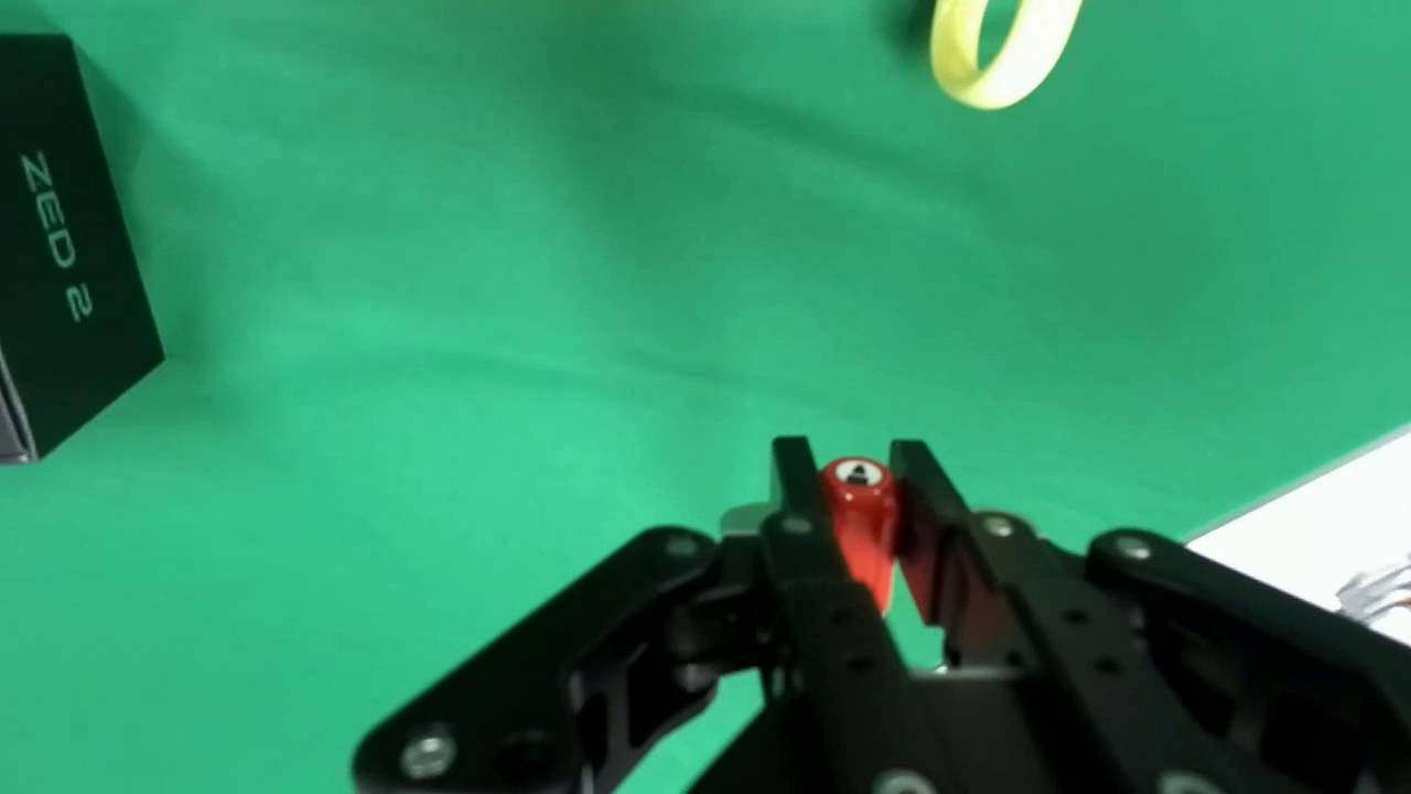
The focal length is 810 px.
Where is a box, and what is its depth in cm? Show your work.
Position in the image: (81, 345)
Endpoints: (82, 78), (82, 426)
Size in the image = 426 − 78 = 348 px
Real size ≈ 10.2 cm
Depth = focal length × real size / size in the image = 810 × 10.2 / 348 = 23.7 cm
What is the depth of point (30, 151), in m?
0.21
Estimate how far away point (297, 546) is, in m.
0.31
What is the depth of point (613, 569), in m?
0.12
